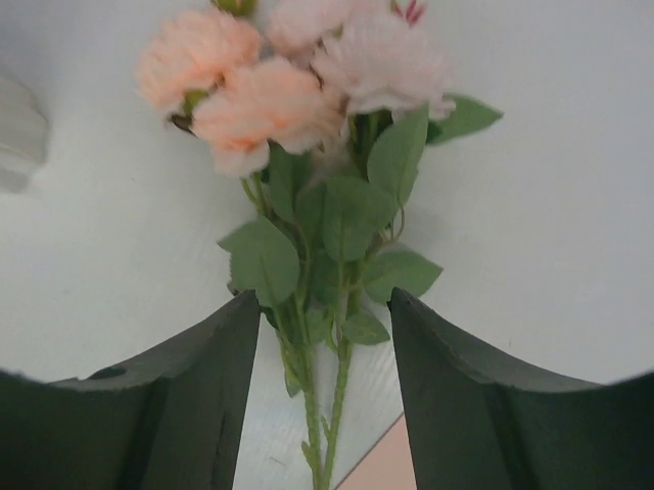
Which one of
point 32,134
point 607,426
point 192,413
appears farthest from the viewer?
point 32,134

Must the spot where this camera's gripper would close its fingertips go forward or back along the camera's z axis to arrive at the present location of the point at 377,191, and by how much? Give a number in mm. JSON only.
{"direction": "forward", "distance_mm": 45}

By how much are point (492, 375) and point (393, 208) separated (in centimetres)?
13.2

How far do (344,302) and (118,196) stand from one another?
0.16m

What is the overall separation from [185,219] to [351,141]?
119 millimetres

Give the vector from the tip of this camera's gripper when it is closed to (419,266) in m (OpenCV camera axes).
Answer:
(0.051, -0.009, 0.069)

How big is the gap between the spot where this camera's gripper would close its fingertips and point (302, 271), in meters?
0.07

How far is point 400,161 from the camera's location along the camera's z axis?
195mm

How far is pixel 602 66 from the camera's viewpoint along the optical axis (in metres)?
0.25

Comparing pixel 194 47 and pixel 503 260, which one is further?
pixel 503 260

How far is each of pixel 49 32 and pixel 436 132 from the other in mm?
263

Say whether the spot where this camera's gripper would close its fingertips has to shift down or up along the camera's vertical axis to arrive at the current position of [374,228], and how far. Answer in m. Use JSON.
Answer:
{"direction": "up", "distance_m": 0.029}

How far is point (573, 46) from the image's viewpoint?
252mm

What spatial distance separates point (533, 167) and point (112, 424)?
26.4 cm

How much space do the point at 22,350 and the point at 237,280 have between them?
171 millimetres

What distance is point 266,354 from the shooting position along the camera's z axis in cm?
25.2

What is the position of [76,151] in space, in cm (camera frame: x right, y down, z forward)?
(-16.7, -6.5, 26.1)

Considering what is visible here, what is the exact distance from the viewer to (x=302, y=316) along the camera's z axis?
22.7 cm

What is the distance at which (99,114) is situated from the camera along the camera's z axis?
261mm

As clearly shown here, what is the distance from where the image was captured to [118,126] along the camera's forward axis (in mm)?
260

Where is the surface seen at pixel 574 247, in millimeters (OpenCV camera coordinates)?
(154, -2, 247)

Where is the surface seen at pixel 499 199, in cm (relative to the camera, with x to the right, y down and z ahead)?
(10.7, -3.2, 25.0)

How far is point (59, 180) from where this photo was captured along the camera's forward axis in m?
0.26

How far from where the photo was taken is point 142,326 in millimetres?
256

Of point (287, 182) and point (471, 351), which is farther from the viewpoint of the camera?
point (287, 182)

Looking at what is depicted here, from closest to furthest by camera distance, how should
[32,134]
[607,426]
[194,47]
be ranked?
[607,426] < [194,47] < [32,134]

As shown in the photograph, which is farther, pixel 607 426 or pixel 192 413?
pixel 192 413
